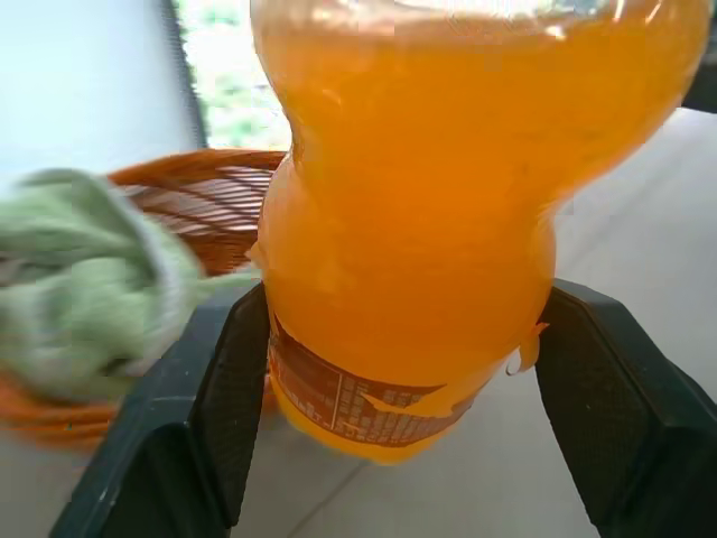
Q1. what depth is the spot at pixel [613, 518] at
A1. The camera is 66mm from the spot at pixel [613, 518].

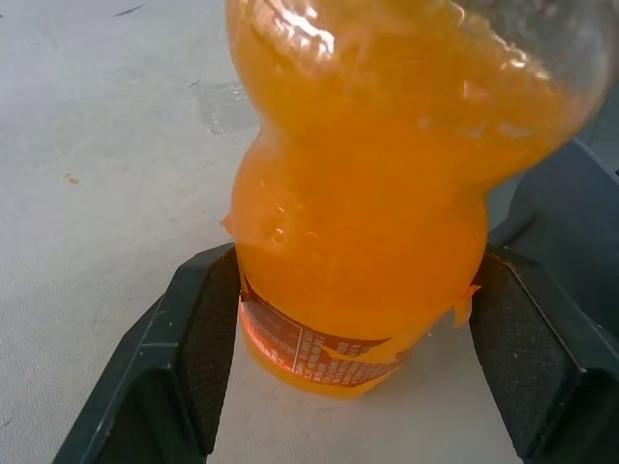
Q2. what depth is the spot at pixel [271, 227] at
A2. The camera is 72mm from the spot at pixel [271, 227].

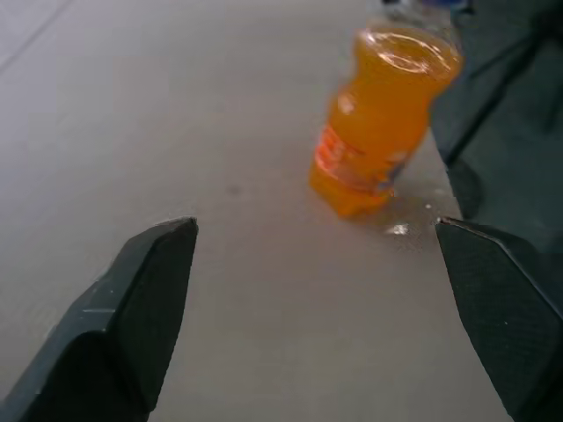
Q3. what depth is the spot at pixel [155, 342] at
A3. The camera is 69mm from the spot at pixel [155, 342].

